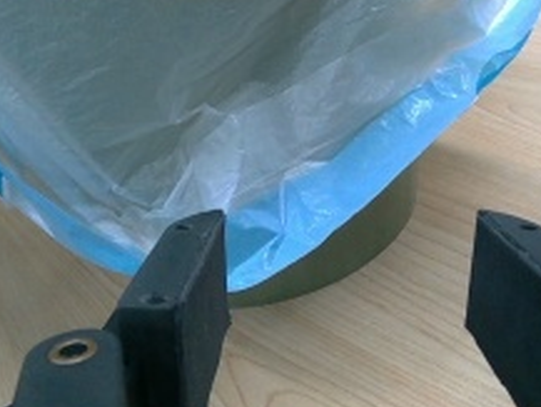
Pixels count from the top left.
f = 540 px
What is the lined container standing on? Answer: A light wood-grain surface
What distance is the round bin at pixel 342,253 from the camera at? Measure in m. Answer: Somewhere near 0.230 m.
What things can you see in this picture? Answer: Lined bin, wooden surface, black gripper jaws
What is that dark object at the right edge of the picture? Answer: It is one of the gripper's black jaws.
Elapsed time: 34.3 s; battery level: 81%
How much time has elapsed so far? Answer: 34.3 s
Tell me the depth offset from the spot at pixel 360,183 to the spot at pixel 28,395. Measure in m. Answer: About -0.112 m.
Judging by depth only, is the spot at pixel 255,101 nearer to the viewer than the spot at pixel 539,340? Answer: no
